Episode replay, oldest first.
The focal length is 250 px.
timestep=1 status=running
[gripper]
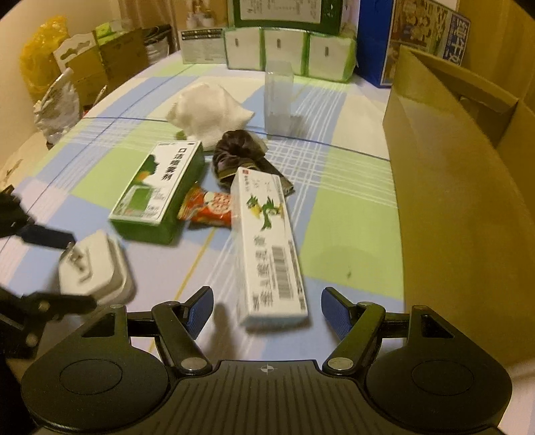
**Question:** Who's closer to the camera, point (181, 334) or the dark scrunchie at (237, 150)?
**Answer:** Point (181, 334).

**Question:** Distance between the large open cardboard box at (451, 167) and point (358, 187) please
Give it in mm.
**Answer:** Roughly 128 mm.

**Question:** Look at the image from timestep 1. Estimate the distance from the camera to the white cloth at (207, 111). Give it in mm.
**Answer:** Maybe 255 mm.

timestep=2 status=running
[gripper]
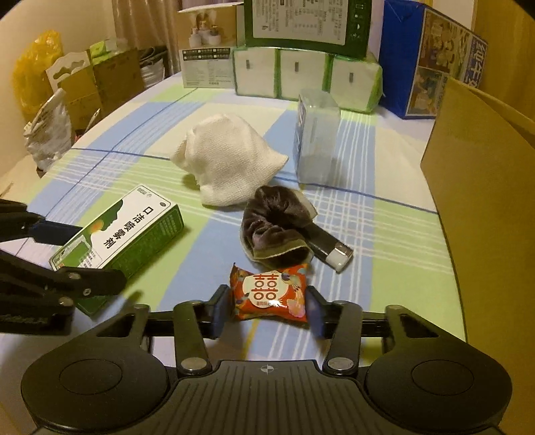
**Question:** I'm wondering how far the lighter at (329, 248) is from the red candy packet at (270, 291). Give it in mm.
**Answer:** It's about 69 mm.

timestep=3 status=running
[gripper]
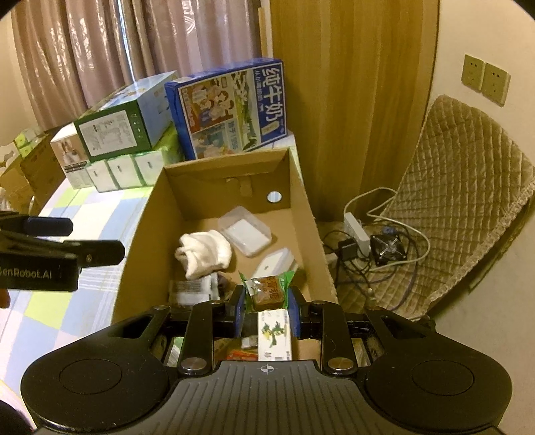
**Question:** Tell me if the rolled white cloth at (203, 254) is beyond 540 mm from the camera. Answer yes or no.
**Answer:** no

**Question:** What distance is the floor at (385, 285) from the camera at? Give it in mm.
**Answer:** 709 mm.

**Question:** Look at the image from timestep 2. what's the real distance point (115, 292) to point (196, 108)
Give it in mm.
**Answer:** Estimated: 357 mm.

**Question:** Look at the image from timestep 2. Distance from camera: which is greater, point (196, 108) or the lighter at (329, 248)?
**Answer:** I'd go with point (196, 108).

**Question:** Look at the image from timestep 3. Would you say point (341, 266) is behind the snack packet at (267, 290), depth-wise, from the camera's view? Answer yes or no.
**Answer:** yes

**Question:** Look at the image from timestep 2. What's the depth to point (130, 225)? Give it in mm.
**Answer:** The camera is 177 mm from point (130, 225).

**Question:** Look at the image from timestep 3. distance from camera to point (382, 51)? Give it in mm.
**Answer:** Point (382, 51) sits about 523 mm away.

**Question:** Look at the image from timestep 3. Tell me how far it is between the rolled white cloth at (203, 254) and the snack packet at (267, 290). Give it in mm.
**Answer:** It comes to 231 mm.

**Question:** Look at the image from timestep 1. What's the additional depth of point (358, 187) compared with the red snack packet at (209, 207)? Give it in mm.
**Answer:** Around 38 mm, I think.

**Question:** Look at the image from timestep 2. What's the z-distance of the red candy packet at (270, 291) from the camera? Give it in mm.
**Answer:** Approximately 146 mm.

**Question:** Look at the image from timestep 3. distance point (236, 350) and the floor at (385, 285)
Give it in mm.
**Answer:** Roughly 577 mm.

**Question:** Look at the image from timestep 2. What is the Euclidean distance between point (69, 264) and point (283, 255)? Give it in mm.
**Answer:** approx 165 mm

